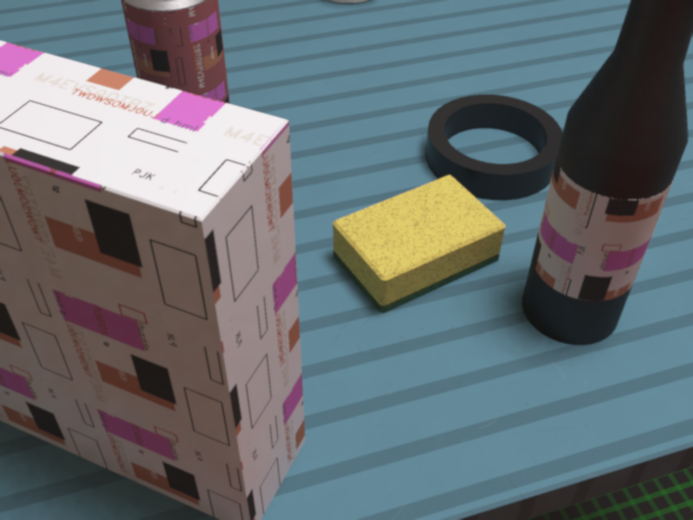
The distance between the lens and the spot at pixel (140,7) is 52.4 centimeters.
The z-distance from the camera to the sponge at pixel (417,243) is 49.1 centimeters.
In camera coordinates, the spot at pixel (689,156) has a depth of 60.9 centimeters.
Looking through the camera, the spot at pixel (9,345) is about 36.3 centimeters away.
